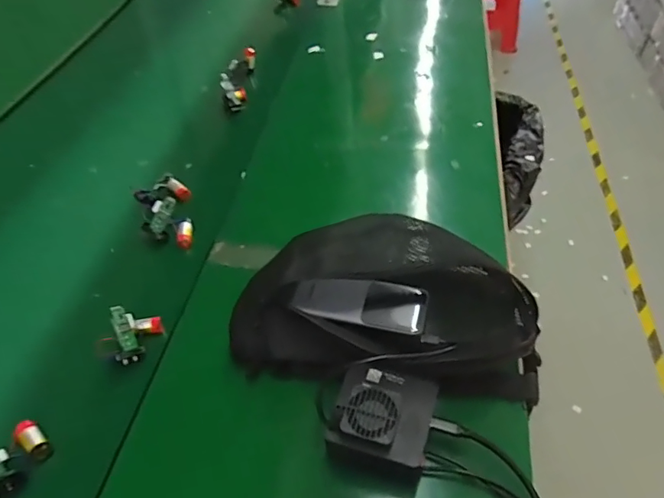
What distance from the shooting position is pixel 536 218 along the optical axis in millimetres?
1633

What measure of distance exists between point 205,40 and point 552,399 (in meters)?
1.19

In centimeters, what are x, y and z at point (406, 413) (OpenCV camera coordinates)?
(5.9, 13.0, 39.2)

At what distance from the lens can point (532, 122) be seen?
3.498 feet

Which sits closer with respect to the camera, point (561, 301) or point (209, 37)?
point (209, 37)

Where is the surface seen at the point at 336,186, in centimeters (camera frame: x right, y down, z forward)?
(1.2, -15.7, 125.5)

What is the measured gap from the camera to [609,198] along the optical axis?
1660 mm

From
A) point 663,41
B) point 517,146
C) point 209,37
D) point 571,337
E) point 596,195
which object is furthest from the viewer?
point 663,41

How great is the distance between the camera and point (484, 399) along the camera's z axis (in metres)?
0.44

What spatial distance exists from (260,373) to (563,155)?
1713 mm

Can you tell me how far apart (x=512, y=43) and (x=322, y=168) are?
1696 millimetres

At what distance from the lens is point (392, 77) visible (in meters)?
1.19

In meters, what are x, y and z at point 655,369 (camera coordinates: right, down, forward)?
(0.821, 0.306, 1.228)

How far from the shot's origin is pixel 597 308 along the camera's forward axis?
1.37 meters

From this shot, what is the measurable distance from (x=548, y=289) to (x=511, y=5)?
1.56 meters

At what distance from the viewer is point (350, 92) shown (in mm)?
1196

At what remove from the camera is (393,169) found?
1277mm

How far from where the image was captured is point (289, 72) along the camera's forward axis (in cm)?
115.7

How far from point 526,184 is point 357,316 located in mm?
662

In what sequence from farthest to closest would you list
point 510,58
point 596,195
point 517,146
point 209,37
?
point 510,58 → point 596,195 → point 209,37 → point 517,146

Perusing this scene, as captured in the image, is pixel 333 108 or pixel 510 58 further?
pixel 510 58

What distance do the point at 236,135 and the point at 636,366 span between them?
1.13m

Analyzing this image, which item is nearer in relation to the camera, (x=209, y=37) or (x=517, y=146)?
(x=517, y=146)
